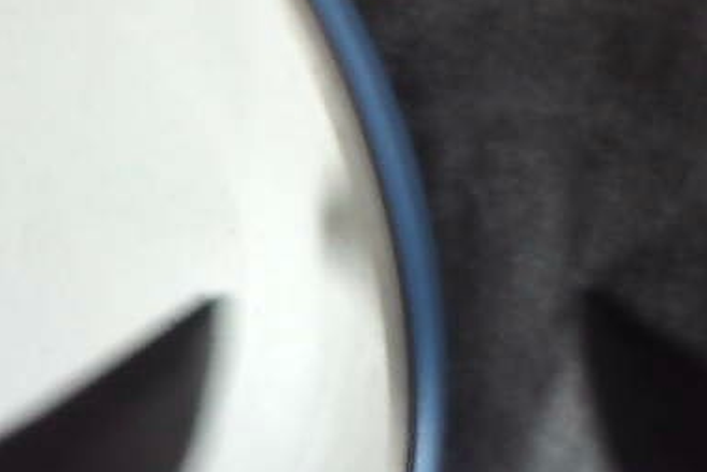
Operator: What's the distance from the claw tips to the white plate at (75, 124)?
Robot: 77 mm away.
